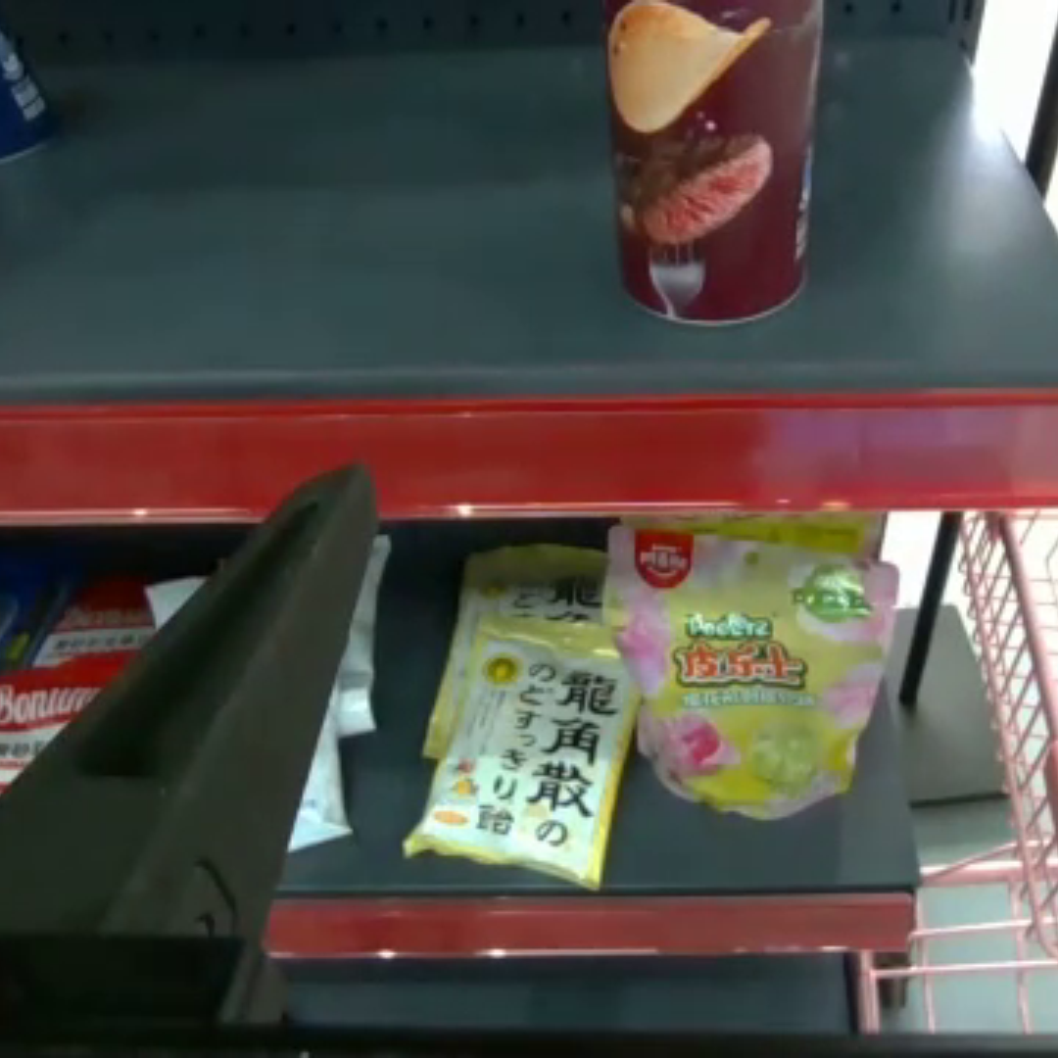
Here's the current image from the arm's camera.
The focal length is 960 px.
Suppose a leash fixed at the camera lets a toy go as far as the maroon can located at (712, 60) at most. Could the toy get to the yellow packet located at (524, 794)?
No

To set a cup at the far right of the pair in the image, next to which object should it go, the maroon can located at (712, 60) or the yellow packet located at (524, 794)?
The maroon can

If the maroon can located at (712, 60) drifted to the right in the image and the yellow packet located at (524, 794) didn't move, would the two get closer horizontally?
No

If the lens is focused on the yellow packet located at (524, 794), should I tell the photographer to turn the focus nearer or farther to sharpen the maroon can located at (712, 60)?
Nearer

